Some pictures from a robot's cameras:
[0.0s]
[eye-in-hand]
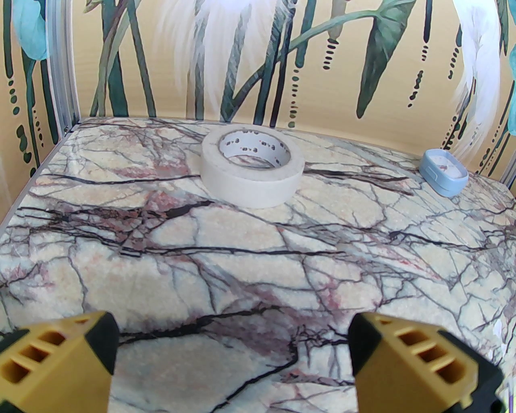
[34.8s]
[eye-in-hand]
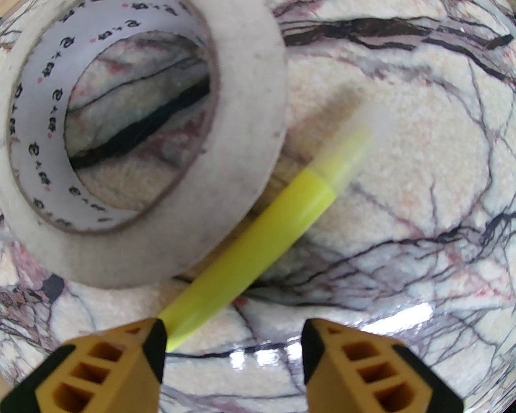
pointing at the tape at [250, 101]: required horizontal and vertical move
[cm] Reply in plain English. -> The alignment correction needed for the tape at [250, 101] in the end effector's frame is 0.9 centimeters right and 7.5 centimeters up.
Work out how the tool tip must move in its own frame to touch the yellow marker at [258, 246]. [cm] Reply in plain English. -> Seen from the gripper's frame, the fingertips reach the yellow marker at [258, 246] by moving 1.4 centimeters right, 2.8 centimeters up and 1.1 centimeters forward.
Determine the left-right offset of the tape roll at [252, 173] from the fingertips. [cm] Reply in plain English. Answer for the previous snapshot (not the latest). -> In the left-right direction, the tape roll at [252, 173] is displaced from the claw by 3.0 centimeters right.
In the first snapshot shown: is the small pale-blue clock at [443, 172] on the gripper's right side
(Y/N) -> Y.
